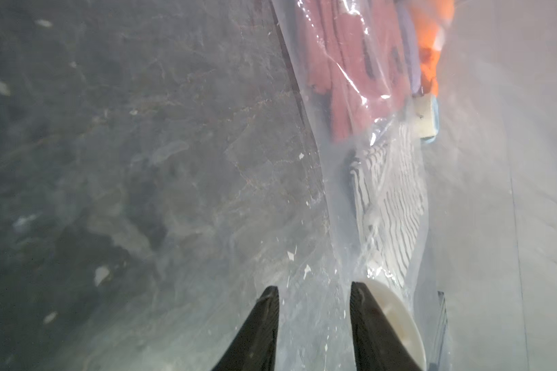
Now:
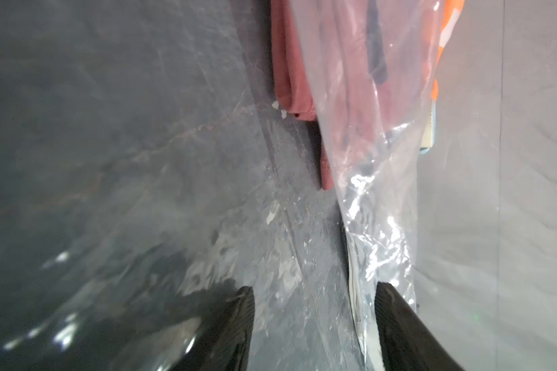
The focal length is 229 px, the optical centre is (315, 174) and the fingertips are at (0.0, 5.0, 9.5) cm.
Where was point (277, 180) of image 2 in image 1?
[306, 134]
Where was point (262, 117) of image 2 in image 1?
[297, 97]
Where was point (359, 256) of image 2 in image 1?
[363, 197]
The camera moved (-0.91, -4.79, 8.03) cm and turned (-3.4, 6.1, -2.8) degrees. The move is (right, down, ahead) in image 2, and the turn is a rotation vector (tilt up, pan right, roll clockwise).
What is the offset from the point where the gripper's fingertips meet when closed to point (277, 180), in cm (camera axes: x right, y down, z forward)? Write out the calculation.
Match in image 1: (306, 134)
Lens distortion: small, but non-square pixels can throw off triangulation
Estimated depth ~ 11.7 cm
Right of the camera = (x - centre x) * depth / focal length = (277 - 315) * 11.7 / 229 = -1.9 cm
Down from the camera = (y - centre y) * depth / focal length = (180 - 174) * 11.7 / 229 = 0.3 cm
Offset = (right, down, depth) - fingertips = (-1.9, 0.3, 11.7) - (0.0, 5.0, 9.5) = (-1.9, -4.7, 2.2) cm
Between the fingers? no
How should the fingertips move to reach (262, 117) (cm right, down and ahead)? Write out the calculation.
Match in image 1: (297, 97)
Lens distortion: small, but non-square pixels can throw off triangulation
Estimated depth ~ 10.8 cm
Right of the camera ~ -2.5 cm
Down from the camera ~ -2.5 cm
Offset = (right, down, depth) - fingertips = (-2.5, -2.5, 10.8) - (0.0, 5.0, 9.5) = (-2.5, -7.5, 1.3) cm
Between the fingers? no
